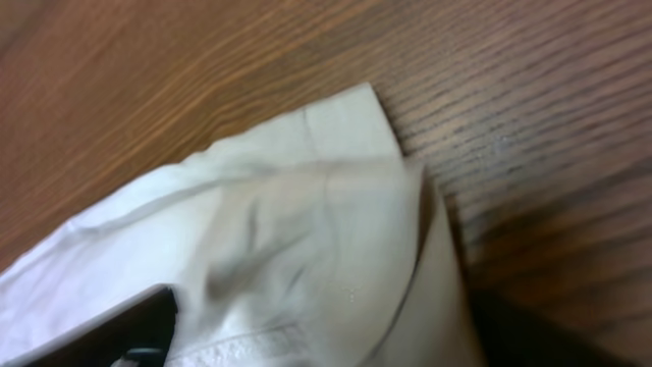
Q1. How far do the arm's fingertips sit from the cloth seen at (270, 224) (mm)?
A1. That's about 48 mm.

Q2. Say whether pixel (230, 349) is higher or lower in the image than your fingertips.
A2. Pixel (230, 349) is lower in the image.

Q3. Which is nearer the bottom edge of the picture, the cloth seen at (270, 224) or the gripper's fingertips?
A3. The gripper's fingertips are nearer the bottom of the picture than the cloth seen at (270, 224).

